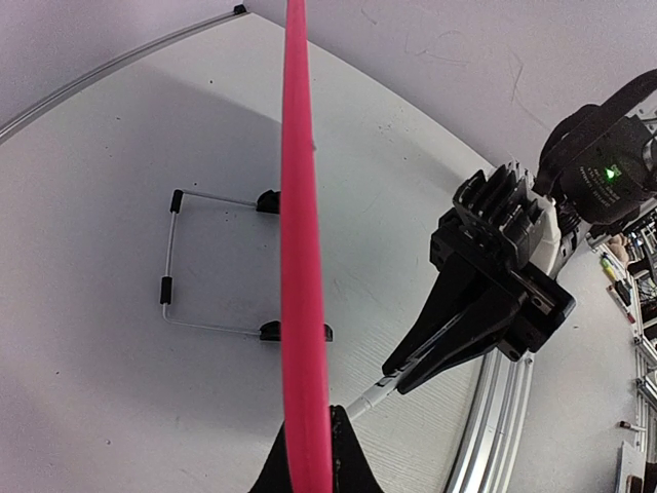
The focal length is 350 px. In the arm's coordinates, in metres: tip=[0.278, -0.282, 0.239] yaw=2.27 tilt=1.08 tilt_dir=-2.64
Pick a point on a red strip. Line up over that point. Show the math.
Red strip: at (304, 346)
Spot straight below the gripper: (230, 436)
Offset right in the image ≈ -0.021 m (measured in the arm's xy plane; from this camera angle, the point appears right of the landing spot)
Offset up in the image ≈ 0.006 m
Image right, in the arm's axes = (cos(yaw), sin(yaw)) = (cos(2.27), sin(2.27)) = (-0.644, 0.765)
Image up, in the arm's axes = (-sin(yaw), cos(yaw)) = (-0.765, -0.644)
Move = offset right × image right + offset up × image up = -0.021 × (-0.644, 0.765) + 0.006 × (-0.765, -0.644) = (0.009, -0.020) m
Target = tip + move = (0.278, -0.282) + (0.009, -0.020) = (0.287, -0.302) m
Length of the move = √(0.009² + (-0.020)²) = 0.022 m
Lined up to begin with (within 0.02 m)? 0.022 ≥ 0.02, so no
